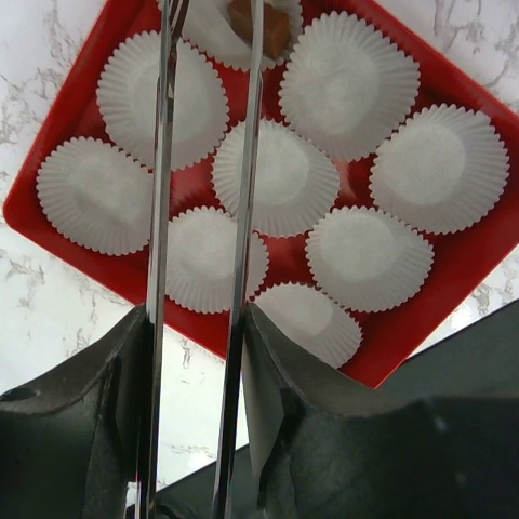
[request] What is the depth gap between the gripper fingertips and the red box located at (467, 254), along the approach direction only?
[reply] About 8.3 centimetres.
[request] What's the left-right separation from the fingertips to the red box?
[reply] Right: 16.3 centimetres.
